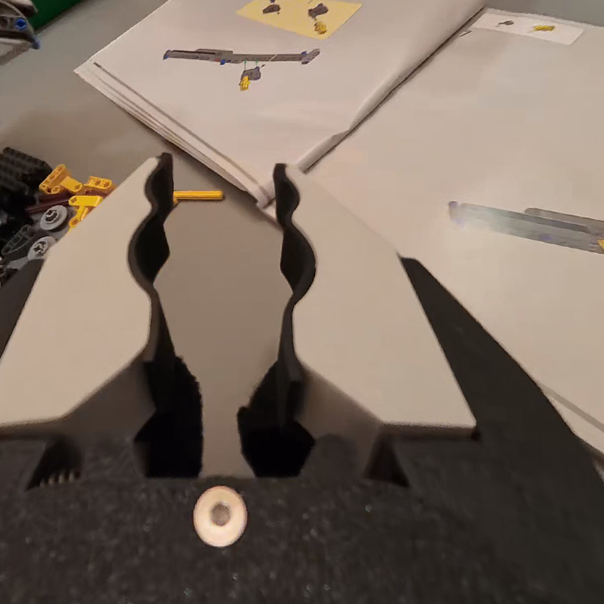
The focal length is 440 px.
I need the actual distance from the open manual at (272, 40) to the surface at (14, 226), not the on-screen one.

22.0 centimetres

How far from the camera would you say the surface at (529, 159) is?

21.2 centimetres

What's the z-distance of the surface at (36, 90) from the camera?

32.8 centimetres

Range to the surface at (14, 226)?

25.3 centimetres

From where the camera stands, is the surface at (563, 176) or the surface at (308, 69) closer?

the surface at (563, 176)

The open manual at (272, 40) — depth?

28.7 centimetres

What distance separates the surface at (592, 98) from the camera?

21.9 centimetres

